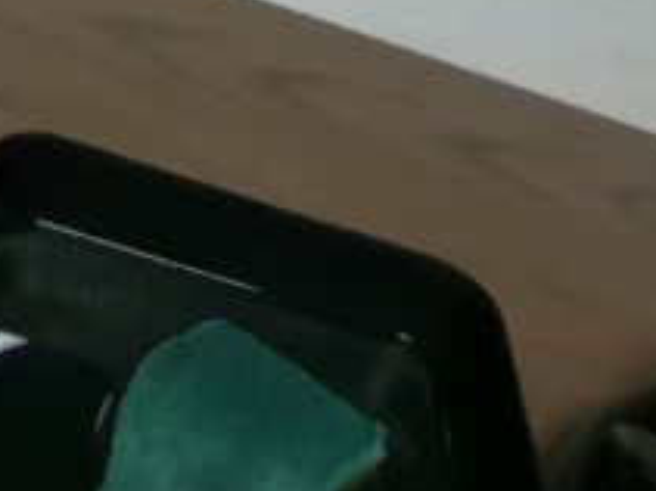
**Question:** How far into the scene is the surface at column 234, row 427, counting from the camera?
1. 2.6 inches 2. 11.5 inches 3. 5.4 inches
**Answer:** 2. 11.5 inches

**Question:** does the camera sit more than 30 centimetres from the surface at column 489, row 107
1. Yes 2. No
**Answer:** 1. Yes

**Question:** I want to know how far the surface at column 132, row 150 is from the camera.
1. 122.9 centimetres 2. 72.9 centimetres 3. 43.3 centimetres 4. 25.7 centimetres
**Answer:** 3. 43.3 centimetres

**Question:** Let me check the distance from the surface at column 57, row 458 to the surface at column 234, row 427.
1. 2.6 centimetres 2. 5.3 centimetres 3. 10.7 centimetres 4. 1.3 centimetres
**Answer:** 2. 5.3 centimetres

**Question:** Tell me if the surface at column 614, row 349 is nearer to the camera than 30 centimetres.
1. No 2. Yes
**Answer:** 1. No

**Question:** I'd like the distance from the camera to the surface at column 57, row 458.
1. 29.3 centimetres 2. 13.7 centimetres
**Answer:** 1. 29.3 centimetres

